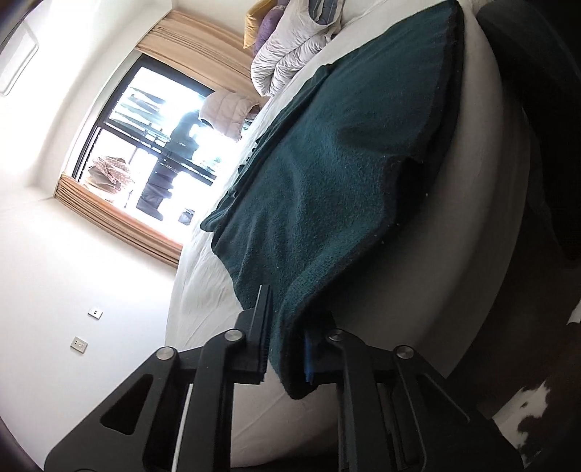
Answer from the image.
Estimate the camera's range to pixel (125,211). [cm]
219.7
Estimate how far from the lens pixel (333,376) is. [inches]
2.6
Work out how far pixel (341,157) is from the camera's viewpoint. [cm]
16.9
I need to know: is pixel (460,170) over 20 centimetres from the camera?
Nope.
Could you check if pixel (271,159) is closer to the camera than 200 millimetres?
Nope.
